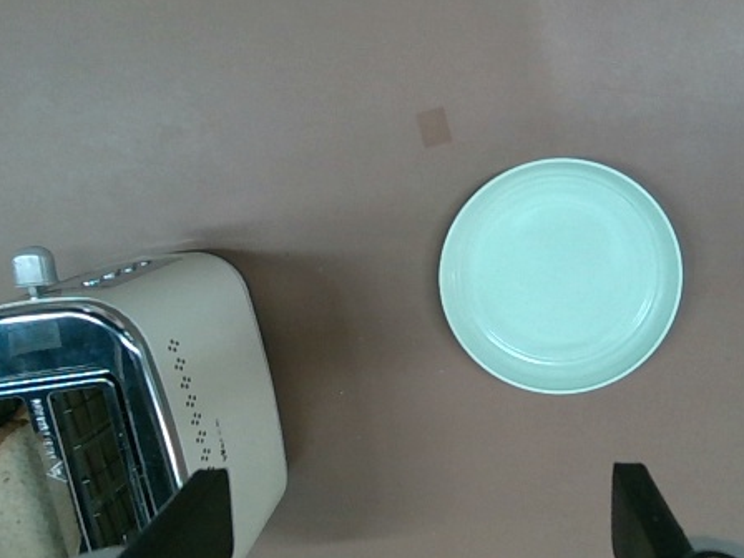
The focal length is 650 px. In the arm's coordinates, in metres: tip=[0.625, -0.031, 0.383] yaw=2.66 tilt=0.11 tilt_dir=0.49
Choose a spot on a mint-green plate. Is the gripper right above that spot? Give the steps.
Mint-green plate: at (558, 263)
Where the gripper would land: (483, 229)
Gap right in the image ≈ 0.063 m
Gap up in the image ≈ -0.030 m
Image right, in the arm's axes = (cos(yaw), sin(yaw)) = (cos(2.66), sin(2.66)) = (-0.886, 0.463)
Image up, in the arm's axes = (-sin(yaw), cos(yaw)) = (-0.463, -0.886)
Move = gap right × image right + gap up × image up = 0.063 × (-0.886, 0.463) + (-0.030) × (-0.463, -0.886) = (-0.042, 0.056) m
Target = tip + move = (0.625, -0.031) + (-0.042, 0.056) = (0.583, 0.025) m
Distance to move = √((-0.042)² + 0.056²) = 0.070 m
Lined up (within 0.02 m)? 0.070 ≥ 0.02, so no
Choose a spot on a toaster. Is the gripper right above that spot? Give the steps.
Toaster: at (132, 361)
Where the gripper would land: (483, 229)
Gap right in the image ≈ -0.208 m
Gap up in the image ≈ -0.050 m
Image right, in the arm's axes = (cos(yaw), sin(yaw)) = (cos(2.66), sin(2.66)) = (-0.886, 0.463)
Image up, in the arm's axes = (-sin(yaw), cos(yaw)) = (-0.463, -0.886)
Move = gap right × image right + gap up × image up = -0.208 × (-0.886, 0.463) + (-0.050) × (-0.463, -0.886) = (0.207, -0.052) m
Target = tip + move = (0.625, -0.031) + (0.207, -0.052) = (0.832, -0.083) m
Distance to move = √(0.207² + (-0.052)²) = 0.213 m
Lined up (within 0.02 m)? 0.213 ≥ 0.02, so no
